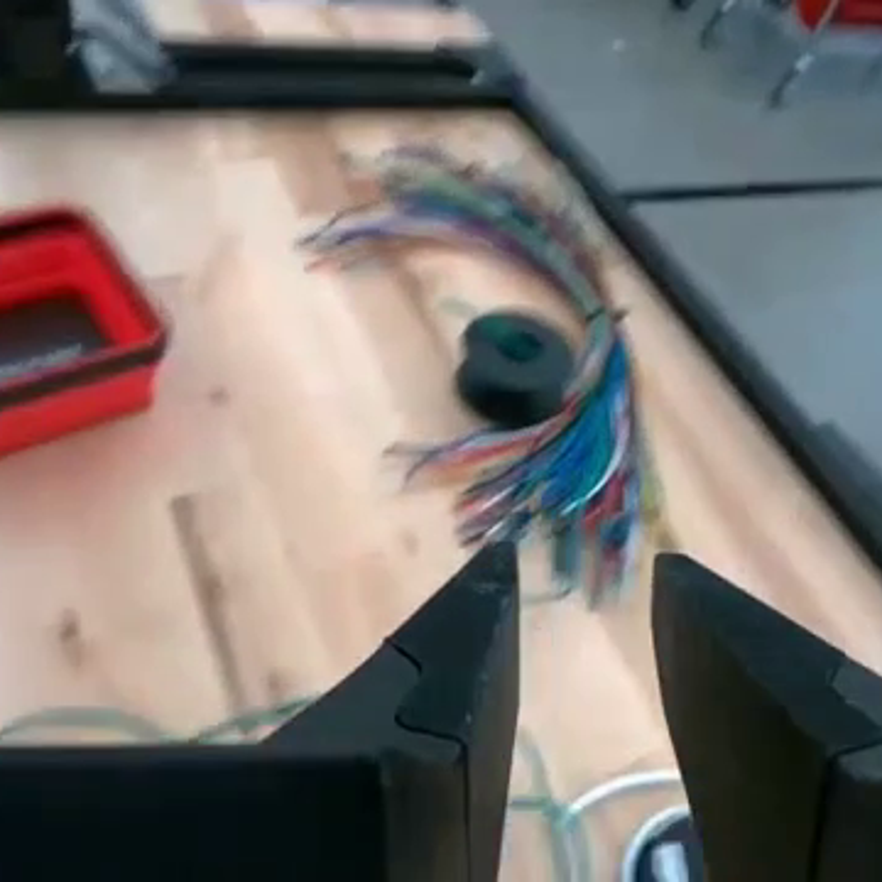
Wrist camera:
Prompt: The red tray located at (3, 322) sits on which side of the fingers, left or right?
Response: That's left.

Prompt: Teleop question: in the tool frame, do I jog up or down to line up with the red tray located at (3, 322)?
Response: You'd move down.

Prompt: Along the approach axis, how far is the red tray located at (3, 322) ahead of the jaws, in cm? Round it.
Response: Approximately 30cm.

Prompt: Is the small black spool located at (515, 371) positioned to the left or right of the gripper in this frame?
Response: Easy: left.

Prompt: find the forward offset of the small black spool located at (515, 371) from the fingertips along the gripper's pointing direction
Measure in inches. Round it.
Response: That'd be 13in.

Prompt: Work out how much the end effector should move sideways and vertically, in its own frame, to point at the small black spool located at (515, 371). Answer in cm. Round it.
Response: Move 1cm left and 6cm down.

